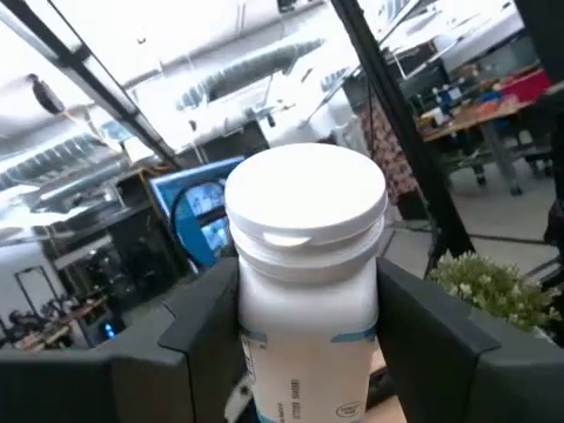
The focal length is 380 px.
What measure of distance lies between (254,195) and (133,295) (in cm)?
571.1

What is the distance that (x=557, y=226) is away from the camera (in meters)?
0.799

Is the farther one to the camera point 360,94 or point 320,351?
point 360,94

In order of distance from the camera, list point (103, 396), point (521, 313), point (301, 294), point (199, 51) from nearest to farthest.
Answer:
point (103, 396)
point (301, 294)
point (521, 313)
point (199, 51)

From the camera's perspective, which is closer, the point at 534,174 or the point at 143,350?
the point at 143,350

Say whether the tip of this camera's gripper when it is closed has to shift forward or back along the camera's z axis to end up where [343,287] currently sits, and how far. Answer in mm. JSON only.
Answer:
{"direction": "back", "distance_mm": 22}

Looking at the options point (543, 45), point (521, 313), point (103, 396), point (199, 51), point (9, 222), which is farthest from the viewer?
point (9, 222)

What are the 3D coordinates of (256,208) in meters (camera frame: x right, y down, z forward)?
(-0.006, -0.001, 0.084)

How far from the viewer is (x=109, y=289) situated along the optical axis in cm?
522.0

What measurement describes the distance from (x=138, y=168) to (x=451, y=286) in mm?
5213

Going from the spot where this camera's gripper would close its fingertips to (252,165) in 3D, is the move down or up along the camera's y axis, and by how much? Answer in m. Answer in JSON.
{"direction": "up", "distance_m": 0.032}

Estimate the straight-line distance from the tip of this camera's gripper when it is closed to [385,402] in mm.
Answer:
718

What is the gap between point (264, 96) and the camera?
5344mm

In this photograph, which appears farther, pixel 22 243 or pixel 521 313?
pixel 22 243

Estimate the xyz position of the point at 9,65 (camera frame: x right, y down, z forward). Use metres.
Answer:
(-2.310, -1.243, 3.128)

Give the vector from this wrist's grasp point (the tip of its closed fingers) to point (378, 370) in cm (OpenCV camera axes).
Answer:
(19.3, 30.8, 67.6)

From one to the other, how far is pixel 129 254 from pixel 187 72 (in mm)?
2613

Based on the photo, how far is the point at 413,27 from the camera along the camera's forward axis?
5161 millimetres

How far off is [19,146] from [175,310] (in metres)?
5.196

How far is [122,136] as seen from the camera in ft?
16.175

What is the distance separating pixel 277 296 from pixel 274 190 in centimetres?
2.4

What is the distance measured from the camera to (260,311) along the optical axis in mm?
90

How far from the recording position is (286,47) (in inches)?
184.77

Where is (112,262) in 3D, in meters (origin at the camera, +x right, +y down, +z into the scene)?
(-2.378, 0.714, 5.220)

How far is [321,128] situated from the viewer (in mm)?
5484

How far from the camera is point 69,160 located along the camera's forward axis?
15.990ft

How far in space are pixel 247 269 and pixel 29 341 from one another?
563.3cm
